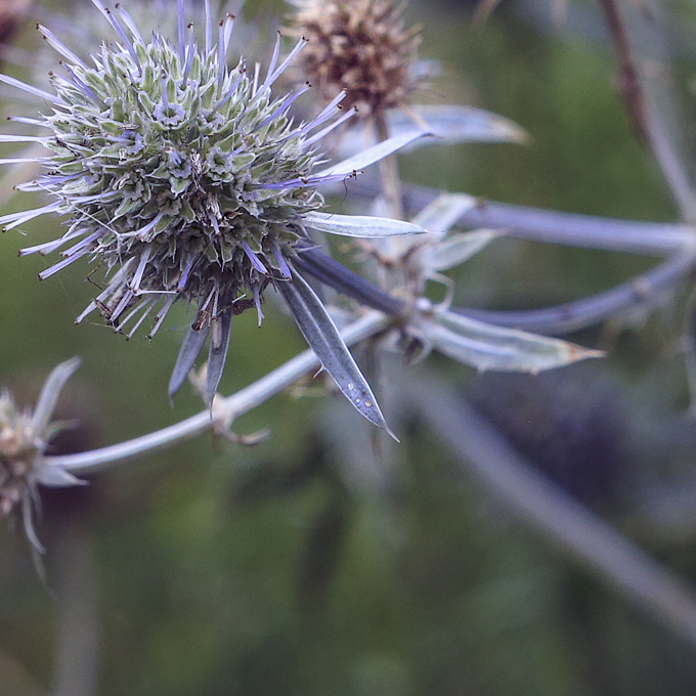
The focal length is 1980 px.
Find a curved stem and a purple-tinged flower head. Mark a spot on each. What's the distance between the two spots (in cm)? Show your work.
Curved stem: pixel (219, 407), depth ≈ 9.1 cm
Purple-tinged flower head: pixel (178, 176), depth ≈ 8.5 cm
Offset across the image ≈ 1.1 cm
Depth offset = 9.1 - 8.5 = 0.6 cm
Straight-line distance = sqrt(offset across the image^2 + depth offset^2) = sqrt(1.1^2 + 0.6^2) = 1.3 cm
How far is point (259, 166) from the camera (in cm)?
8.7
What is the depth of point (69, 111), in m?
0.087
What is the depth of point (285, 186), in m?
0.085
